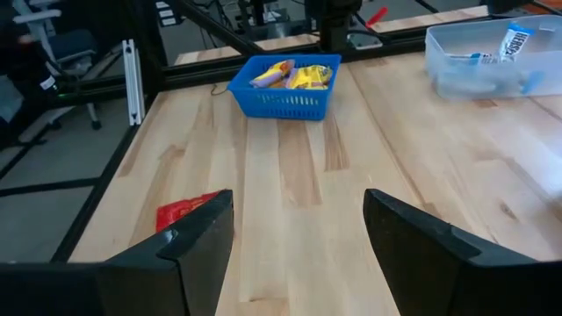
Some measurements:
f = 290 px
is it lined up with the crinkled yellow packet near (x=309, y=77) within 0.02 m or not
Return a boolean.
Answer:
false
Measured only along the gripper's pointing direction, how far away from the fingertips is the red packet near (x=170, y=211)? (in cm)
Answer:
about 18.4 cm
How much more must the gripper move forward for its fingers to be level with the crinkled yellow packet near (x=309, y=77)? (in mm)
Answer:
about 349 mm
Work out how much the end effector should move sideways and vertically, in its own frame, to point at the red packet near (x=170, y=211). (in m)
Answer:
left 0.134 m; down 0.117 m
